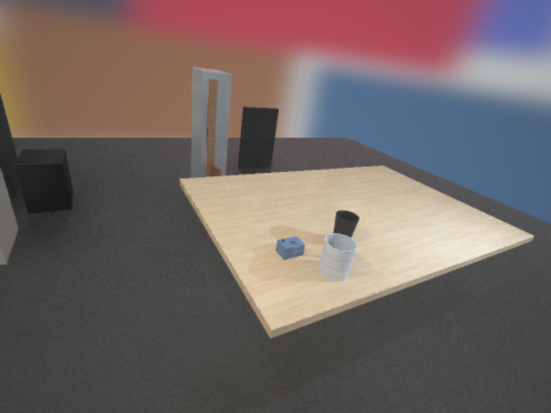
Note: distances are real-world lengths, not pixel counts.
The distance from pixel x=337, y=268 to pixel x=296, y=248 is 14.3 cm.
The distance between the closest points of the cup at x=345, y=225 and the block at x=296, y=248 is 13.5 cm.
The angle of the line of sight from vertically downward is 63 degrees.
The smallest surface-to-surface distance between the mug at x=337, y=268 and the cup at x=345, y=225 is 5.2 cm.
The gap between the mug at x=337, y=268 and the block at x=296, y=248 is 6.1 cm.
